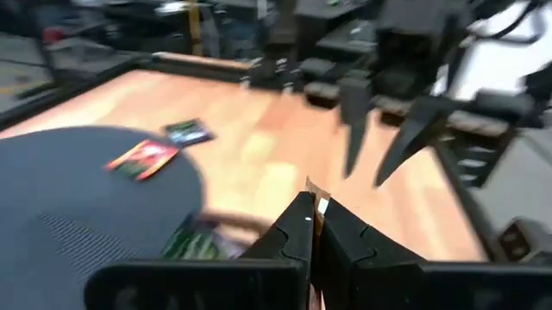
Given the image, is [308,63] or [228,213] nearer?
[308,63]

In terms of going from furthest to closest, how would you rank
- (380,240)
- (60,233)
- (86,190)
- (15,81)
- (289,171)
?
1. (15,81)
2. (289,171)
3. (86,190)
4. (60,233)
5. (380,240)

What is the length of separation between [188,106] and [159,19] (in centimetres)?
185.8

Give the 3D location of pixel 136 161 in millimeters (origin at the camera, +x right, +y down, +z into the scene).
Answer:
(-206, 5, 404)

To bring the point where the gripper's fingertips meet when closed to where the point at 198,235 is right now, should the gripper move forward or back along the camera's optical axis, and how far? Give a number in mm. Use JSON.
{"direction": "forward", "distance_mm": 125}

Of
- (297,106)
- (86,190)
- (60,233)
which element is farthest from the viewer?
(297,106)

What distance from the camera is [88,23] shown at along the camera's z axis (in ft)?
8.854

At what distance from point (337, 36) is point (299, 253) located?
3.340 feet

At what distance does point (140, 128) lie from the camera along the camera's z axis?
1.619 ft

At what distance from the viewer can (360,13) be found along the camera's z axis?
1.116m

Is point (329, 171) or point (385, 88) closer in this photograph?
point (385, 88)

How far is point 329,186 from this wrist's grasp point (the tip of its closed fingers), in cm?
30.7

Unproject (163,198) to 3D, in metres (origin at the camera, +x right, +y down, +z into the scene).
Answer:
(-0.147, 0.052, 0.356)

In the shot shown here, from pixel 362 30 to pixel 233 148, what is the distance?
822mm

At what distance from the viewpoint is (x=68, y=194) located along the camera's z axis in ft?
1.134

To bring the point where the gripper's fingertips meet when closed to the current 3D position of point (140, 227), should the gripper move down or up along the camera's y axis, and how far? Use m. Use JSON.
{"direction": "down", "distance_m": 0.060}

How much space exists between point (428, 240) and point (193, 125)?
41.4 centimetres

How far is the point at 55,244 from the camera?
11.25 inches

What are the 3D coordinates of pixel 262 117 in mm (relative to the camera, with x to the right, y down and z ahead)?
(-33, -83, 578)

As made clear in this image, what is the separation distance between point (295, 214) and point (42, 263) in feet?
1.016

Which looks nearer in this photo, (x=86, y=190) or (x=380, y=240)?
(x=380, y=240)

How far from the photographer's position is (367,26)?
3.590 ft

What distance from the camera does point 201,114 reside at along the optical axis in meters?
0.558

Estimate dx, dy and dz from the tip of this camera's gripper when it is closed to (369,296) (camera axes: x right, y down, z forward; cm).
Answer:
(0.6, 0.5, -6.1)

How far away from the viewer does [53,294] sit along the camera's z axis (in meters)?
0.245

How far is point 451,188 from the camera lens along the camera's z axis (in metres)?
0.433

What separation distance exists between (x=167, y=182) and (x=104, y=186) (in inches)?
3.08
